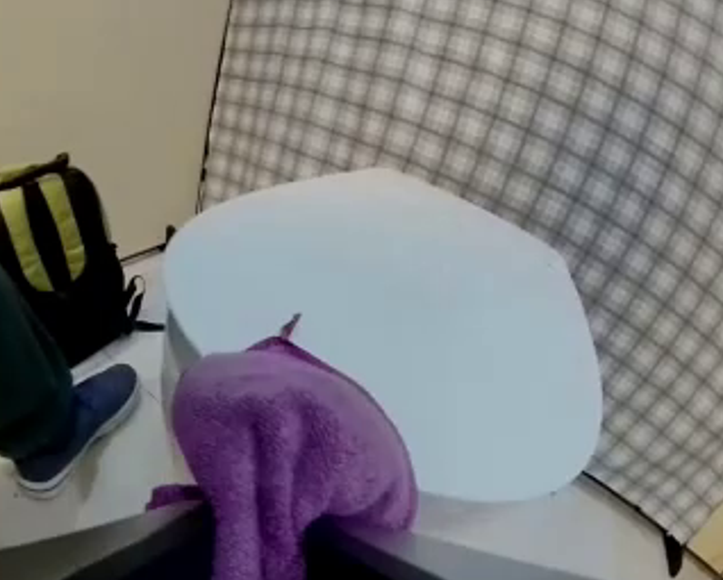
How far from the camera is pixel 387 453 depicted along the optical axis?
10.8 centimetres

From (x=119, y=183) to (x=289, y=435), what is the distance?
1070mm

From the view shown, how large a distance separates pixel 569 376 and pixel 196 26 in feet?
4.01

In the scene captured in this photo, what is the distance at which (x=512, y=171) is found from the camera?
2.525 ft

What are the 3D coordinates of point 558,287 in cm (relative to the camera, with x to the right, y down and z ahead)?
(27.4, -0.8, 47.0)

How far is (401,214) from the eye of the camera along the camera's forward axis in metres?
0.47

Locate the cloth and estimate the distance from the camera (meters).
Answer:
(287, 446), 0.091 meters

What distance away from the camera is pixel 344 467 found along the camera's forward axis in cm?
9.6

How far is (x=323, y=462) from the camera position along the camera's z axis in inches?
3.69

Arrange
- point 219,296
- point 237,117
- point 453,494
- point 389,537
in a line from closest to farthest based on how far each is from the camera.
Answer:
point 389,537 → point 453,494 → point 219,296 → point 237,117

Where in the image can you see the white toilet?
[460, 335]

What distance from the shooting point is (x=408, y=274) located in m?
0.32

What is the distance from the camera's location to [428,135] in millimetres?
814

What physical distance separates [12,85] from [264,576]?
0.96m

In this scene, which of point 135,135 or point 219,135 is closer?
point 135,135

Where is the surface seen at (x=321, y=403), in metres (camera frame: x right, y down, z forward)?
(-0.012, 0.036, 0.105)

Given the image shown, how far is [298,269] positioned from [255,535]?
7.57 inches

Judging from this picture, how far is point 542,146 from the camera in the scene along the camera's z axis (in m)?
0.73
